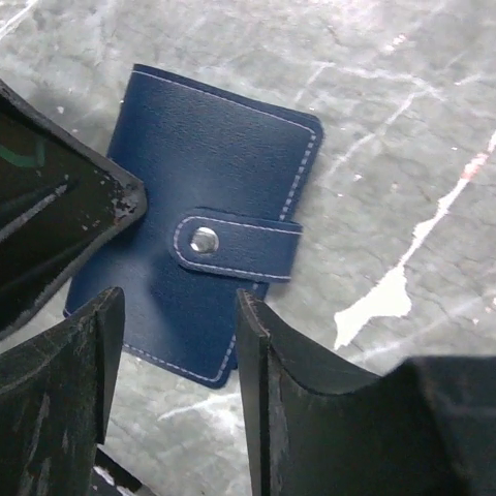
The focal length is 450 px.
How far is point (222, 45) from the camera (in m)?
0.175
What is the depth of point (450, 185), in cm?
16.2
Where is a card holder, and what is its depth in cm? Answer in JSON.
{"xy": [219, 149], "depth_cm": 16.0}
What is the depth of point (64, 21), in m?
0.187
